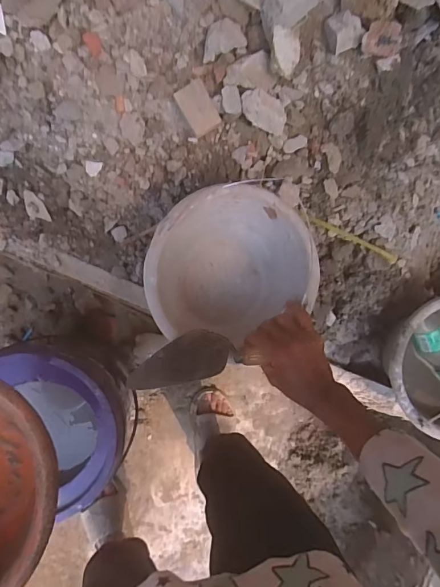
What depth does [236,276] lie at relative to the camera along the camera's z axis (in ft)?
2.521

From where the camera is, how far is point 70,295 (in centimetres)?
104.5

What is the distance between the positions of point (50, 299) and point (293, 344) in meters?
0.727

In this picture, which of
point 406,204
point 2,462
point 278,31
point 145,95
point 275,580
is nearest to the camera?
point 275,580

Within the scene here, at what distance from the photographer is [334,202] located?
0.747 m

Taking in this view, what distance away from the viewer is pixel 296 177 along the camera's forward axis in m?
0.738

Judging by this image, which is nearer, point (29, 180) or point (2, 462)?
point (2, 462)

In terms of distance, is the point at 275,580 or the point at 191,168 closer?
the point at 275,580

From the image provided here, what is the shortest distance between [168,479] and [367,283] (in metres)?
0.732

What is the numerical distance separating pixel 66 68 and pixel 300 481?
1.073 m

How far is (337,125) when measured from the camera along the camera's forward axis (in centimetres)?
71.9

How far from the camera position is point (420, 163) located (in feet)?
2.561

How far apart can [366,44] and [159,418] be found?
93.3 centimetres

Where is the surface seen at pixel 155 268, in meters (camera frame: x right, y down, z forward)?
(-0.089, -0.035, 0.574)

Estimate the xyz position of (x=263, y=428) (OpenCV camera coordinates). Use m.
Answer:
(0.116, 0.363, 1.112)

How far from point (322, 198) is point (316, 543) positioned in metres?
0.540

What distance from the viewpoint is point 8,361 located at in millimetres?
702

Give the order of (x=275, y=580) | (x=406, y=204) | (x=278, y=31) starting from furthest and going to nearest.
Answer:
(x=406, y=204), (x=278, y=31), (x=275, y=580)

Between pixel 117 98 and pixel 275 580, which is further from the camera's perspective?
pixel 117 98

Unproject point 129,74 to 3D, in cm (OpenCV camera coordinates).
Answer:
(-14.7, -35.6, 67.2)

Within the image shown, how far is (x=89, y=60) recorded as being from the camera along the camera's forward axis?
2.146 ft

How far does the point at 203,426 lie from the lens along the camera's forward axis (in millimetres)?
1048

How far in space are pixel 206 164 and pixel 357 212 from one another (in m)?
0.285
